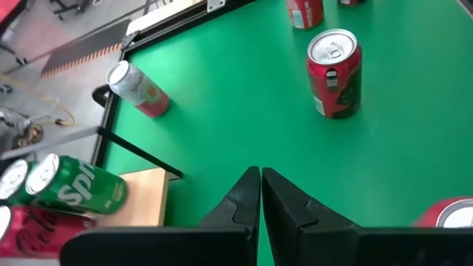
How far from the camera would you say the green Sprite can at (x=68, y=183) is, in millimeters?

315 mm, roughly.

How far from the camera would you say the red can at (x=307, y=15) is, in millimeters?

442 mm, roughly.

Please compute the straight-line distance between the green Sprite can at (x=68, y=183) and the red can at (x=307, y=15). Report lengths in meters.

Roughly 0.474 m.

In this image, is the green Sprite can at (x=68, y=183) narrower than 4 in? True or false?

true

